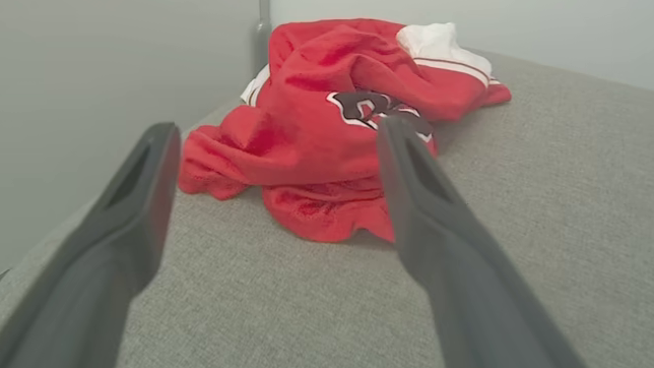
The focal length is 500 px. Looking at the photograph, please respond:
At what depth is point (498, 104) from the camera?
1.402 ft

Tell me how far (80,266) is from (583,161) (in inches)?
14.35

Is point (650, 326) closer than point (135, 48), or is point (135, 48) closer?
point (650, 326)

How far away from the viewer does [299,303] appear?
275 mm

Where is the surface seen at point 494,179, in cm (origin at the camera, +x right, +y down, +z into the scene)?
(11.2, -0.4, 34.3)

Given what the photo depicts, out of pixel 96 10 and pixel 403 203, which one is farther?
pixel 96 10

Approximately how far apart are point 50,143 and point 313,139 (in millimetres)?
462

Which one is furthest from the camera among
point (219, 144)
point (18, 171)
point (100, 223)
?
point (18, 171)

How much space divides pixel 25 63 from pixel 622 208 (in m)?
0.580

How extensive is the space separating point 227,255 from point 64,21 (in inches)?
16.42

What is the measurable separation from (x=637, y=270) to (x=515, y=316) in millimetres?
263

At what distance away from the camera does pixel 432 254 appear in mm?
80

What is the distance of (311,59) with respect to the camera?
30.7 centimetres

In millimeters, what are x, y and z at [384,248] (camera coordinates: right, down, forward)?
(32, 36, 299)

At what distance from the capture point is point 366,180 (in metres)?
0.298

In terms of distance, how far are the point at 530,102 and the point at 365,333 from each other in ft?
0.902

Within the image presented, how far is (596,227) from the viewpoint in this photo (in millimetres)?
310

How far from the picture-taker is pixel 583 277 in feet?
0.926

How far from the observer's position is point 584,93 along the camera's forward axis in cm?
45.2

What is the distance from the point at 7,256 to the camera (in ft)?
1.974

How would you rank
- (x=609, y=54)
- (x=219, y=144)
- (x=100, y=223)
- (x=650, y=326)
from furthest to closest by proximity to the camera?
1. (x=609, y=54)
2. (x=219, y=144)
3. (x=650, y=326)
4. (x=100, y=223)

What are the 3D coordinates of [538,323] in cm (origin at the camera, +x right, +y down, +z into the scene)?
(2.6, 1.7, 6.7)

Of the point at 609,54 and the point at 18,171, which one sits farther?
the point at 609,54
